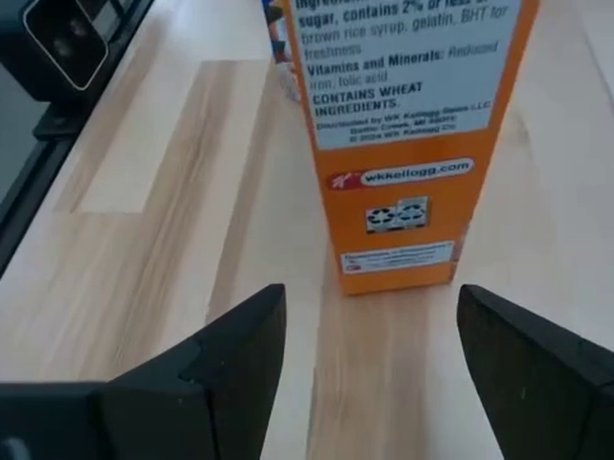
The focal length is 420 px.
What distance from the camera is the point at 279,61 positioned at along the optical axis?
213 mm

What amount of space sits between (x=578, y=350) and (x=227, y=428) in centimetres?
5.9

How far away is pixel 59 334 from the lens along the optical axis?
15.5cm

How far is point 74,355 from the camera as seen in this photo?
0.149 meters

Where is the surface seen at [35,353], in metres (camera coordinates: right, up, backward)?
(-0.096, -0.044, -0.152)

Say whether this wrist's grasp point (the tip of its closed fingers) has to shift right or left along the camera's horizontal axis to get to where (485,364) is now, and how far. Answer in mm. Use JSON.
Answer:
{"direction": "right", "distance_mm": 21}

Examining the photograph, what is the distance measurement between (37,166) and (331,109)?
0.611 feet

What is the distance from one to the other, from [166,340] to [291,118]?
0.384ft

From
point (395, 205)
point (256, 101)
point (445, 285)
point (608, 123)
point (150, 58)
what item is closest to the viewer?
point (395, 205)

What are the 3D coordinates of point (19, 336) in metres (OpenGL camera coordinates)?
(-0.105, -0.039, -0.157)

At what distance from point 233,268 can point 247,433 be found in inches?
3.52

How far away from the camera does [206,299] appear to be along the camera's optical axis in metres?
0.155

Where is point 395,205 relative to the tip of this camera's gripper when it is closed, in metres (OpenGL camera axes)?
(0.006, 0.026, -0.003)

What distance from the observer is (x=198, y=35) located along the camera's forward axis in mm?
258

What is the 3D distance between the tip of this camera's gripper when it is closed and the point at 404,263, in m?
0.031

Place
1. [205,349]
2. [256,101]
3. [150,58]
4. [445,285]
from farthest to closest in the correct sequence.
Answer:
[150,58], [256,101], [445,285], [205,349]

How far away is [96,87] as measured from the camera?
23.8 cm

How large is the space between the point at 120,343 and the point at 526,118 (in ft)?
0.634

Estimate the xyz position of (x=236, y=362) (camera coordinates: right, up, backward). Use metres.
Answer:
(-0.011, -0.022, -0.068)

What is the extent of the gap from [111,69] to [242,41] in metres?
0.080

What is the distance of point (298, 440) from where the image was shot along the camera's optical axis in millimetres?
124

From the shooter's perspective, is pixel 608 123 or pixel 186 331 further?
pixel 608 123

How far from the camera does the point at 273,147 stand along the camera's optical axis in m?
0.194

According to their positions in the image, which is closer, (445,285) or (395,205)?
(395,205)

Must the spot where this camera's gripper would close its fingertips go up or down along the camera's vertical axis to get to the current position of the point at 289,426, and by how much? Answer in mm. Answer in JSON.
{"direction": "down", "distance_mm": 42}

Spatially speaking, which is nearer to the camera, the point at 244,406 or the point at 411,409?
the point at 244,406

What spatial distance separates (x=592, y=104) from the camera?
182 mm
